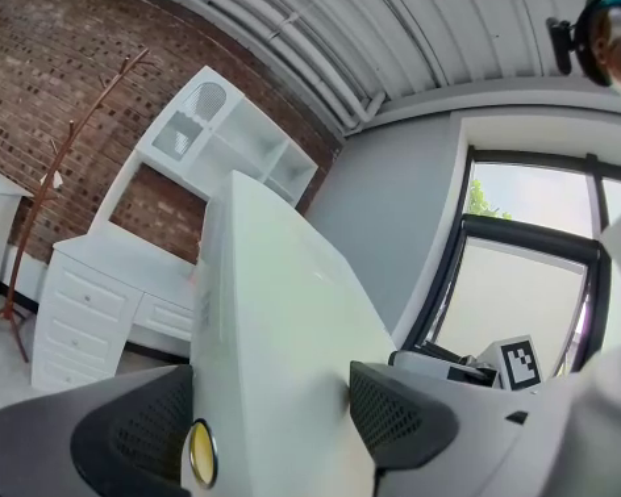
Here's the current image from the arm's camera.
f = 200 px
**Question:** What is the depth value of pixel [434, 258]? I need it in inches. Roughly is fine. Don't use digits.
**Answer:** Forty-two inches

**Question:** Which is nearer to the camera, would you say: pixel [308, 351] or pixel [182, 94]?
**Answer:** Pixel [308, 351]

**Question:** At what distance from the camera does pixel [148, 359] appear? I need it in inches. Roughly is fine. Don't use digits.
**Answer:** Forty inches

